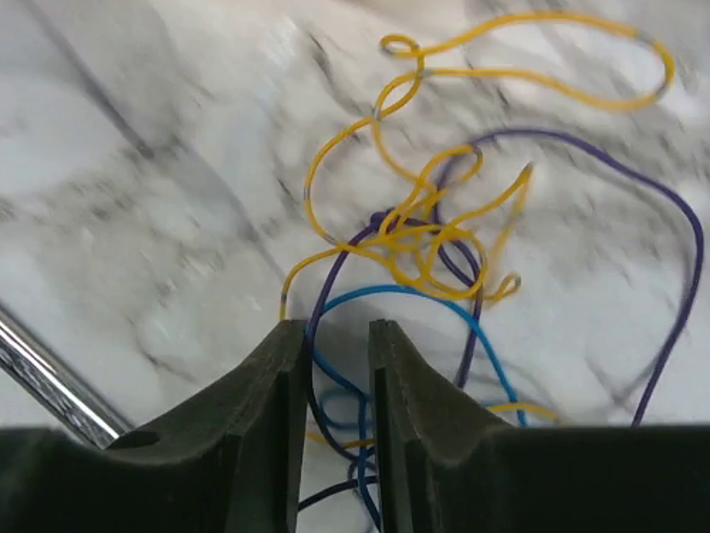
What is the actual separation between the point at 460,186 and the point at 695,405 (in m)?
0.090

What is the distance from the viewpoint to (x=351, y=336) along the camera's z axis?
0.155m

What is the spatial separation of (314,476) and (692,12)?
15.8 centimetres

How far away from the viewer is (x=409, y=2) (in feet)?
0.447

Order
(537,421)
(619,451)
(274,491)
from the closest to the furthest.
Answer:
(619,451) < (274,491) < (537,421)

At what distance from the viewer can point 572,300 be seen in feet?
0.488

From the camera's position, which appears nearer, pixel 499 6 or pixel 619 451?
pixel 619 451

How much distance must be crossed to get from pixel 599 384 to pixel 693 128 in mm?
71

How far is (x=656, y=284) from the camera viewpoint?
0.480 feet

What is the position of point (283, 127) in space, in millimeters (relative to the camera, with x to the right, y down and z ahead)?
(-19, -36, 145)

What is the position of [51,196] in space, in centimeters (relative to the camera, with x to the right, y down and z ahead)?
(-8.3, -1.9, 15.3)

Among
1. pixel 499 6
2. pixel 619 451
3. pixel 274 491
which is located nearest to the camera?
pixel 619 451

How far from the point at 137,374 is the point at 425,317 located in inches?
3.34

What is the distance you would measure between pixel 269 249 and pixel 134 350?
0.050m

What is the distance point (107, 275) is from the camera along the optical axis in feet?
0.513

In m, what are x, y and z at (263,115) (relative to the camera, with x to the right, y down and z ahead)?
(-0.024, -0.039, 0.144)

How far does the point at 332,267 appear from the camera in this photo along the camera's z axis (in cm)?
15.1

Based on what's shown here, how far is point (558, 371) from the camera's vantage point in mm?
153

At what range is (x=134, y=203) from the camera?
15.1 centimetres

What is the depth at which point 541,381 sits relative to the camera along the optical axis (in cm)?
15.4

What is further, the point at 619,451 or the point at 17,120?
the point at 17,120

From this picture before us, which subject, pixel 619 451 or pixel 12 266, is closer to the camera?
pixel 619 451
